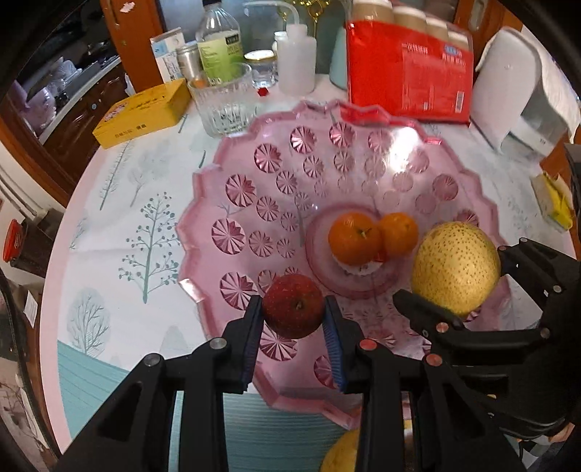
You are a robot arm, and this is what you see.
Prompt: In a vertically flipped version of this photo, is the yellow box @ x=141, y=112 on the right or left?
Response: Left

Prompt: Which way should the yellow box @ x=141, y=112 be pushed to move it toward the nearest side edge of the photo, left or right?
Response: Left

